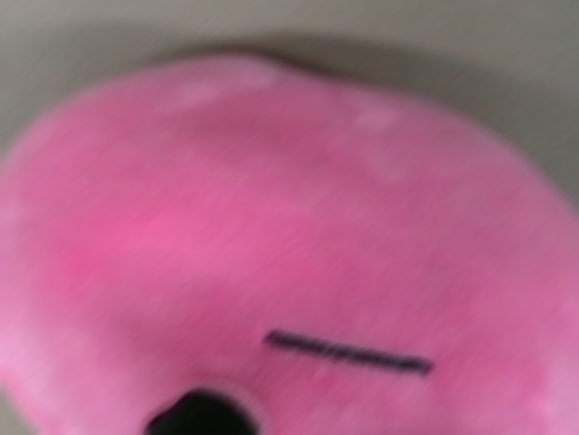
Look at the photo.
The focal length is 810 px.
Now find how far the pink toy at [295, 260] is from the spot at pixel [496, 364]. 2.1 inches
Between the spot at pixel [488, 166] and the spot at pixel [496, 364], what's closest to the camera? the spot at pixel [496, 364]
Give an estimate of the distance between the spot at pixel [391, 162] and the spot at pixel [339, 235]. 1.2 inches
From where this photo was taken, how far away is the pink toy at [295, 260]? 7.6 inches
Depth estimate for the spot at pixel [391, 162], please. 8.5 inches
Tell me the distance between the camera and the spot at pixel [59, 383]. 7.4 inches
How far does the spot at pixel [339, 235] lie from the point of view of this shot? 7.7 inches
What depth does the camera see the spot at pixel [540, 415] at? 7.7 inches
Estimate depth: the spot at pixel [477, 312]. 7.8 inches
